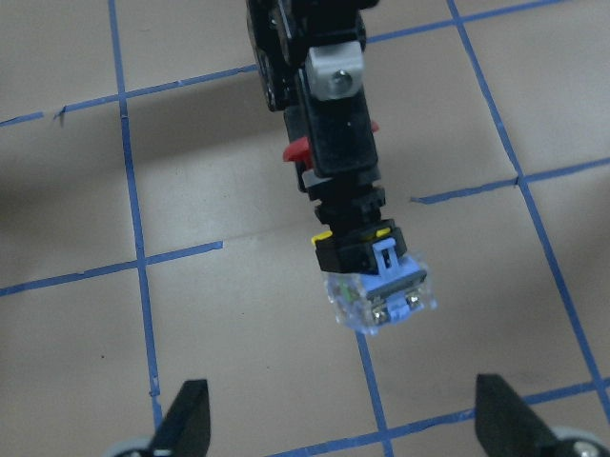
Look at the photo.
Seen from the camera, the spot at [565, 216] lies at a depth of 528 mm.
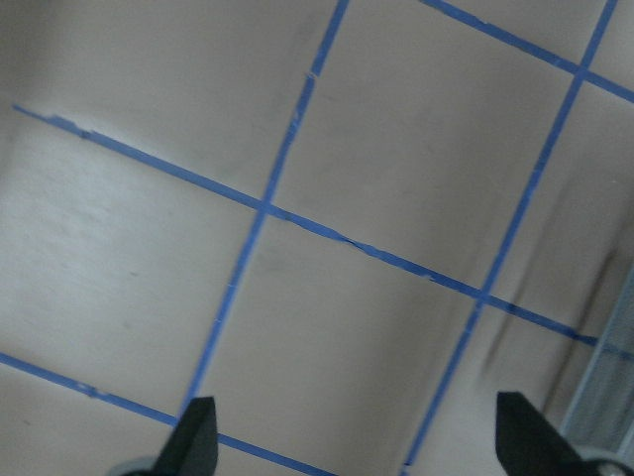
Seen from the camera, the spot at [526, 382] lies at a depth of 480 mm.
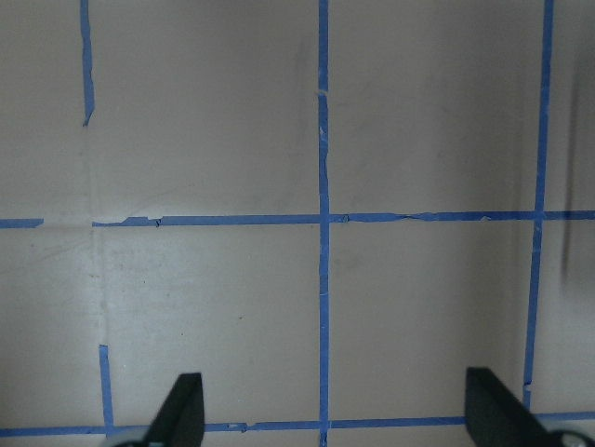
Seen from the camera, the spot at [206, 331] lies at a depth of 482 mm.
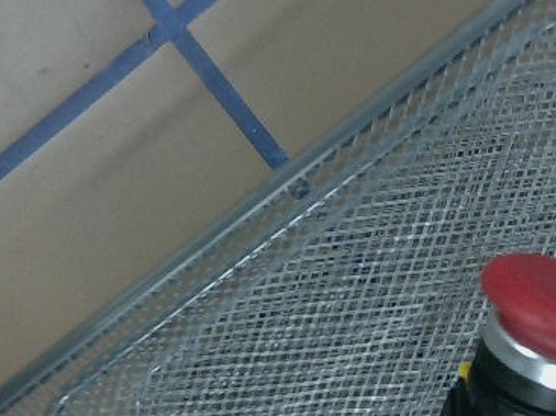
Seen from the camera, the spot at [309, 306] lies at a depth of 324 mm.
